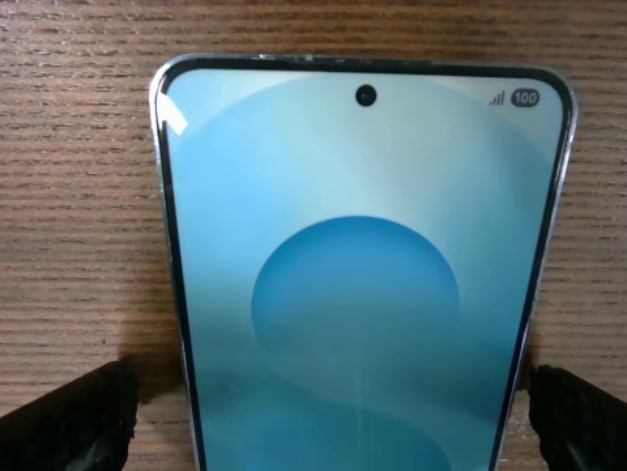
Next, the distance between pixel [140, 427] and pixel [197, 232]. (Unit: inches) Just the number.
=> 2.3
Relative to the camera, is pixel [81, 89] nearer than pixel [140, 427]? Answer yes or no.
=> yes
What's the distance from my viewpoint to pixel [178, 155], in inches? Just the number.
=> 3.0
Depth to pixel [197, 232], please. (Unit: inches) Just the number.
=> 3.2
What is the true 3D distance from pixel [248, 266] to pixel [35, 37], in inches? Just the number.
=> 2.2
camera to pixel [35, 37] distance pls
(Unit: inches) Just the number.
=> 3.0
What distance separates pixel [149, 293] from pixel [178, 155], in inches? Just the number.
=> 1.4
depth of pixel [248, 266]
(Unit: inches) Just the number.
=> 3.3
